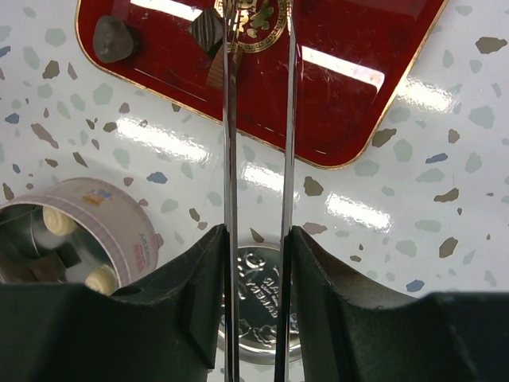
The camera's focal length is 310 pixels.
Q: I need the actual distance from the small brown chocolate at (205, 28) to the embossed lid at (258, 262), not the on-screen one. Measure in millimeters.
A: 202 mm
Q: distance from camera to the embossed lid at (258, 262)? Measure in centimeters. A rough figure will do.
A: 30 cm
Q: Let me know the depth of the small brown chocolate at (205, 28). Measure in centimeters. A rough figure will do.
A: 22 cm
